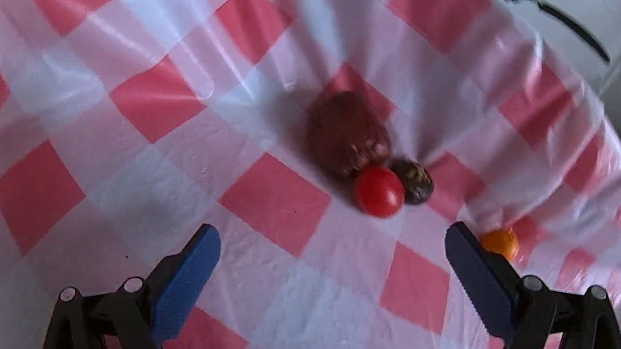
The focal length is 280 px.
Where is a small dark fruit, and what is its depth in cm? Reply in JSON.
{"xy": [413, 180], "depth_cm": 21.0}
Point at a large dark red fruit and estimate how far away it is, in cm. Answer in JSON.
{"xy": [345, 133], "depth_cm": 17.7}
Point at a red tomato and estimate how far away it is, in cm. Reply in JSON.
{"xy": [378, 191], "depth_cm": 17.5}
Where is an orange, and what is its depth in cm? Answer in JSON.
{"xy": [499, 243], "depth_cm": 20.4}
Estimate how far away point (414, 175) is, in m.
0.212
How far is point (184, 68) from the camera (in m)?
0.167
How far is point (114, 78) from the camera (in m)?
0.133
